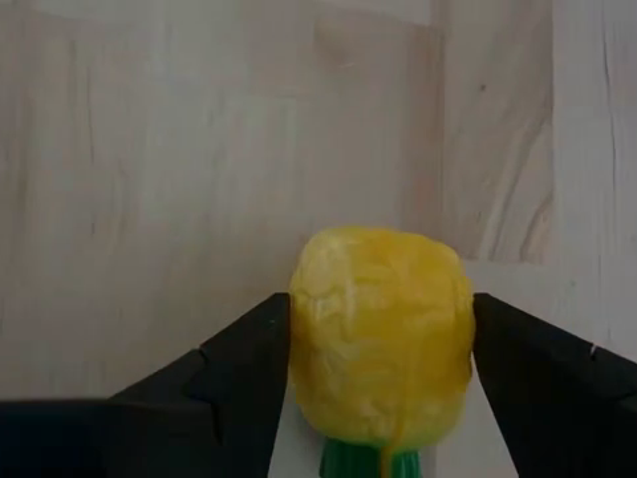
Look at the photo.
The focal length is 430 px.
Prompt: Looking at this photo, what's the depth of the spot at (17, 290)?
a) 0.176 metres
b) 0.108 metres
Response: b

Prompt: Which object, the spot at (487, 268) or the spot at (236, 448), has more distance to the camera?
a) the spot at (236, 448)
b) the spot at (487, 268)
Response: b

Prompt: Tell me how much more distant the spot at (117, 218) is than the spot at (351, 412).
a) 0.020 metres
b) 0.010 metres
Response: a

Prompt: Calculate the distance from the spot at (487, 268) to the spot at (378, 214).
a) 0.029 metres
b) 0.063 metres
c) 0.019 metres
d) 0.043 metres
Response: d

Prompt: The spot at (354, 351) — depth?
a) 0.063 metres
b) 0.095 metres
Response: b

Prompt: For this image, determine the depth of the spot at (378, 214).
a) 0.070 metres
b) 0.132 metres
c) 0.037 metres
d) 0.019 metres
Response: b

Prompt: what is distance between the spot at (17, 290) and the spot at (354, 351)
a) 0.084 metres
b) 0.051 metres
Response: a

